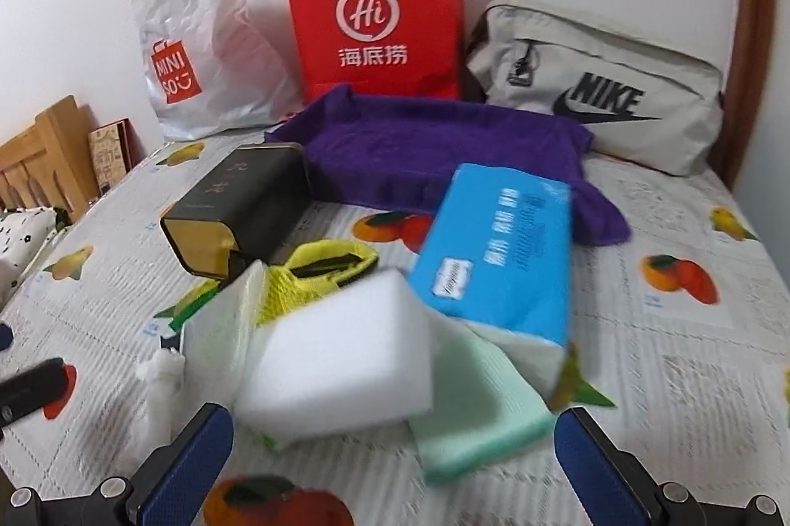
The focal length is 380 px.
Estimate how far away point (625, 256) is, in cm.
27.7
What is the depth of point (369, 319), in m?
0.14
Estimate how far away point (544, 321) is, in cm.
17.2
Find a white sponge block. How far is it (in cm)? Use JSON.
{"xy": [346, 362], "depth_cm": 13.1}
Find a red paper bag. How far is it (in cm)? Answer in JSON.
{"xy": [377, 11], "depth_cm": 39.1}
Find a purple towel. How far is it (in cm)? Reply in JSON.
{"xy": [390, 153], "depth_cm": 40.3}
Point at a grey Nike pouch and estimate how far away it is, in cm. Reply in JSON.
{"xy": [648, 100], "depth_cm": 33.9}
